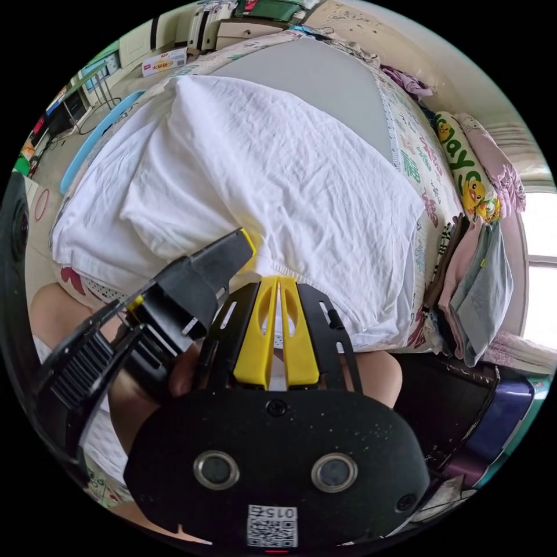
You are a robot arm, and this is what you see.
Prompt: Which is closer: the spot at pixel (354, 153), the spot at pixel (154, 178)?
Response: The spot at pixel (154, 178), I think.

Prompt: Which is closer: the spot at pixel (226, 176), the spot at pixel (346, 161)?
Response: The spot at pixel (226, 176), I think.

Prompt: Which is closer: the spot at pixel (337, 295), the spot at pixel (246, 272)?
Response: The spot at pixel (246, 272), I think.

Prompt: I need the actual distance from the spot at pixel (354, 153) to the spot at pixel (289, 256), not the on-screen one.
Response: approx 0.270 meters

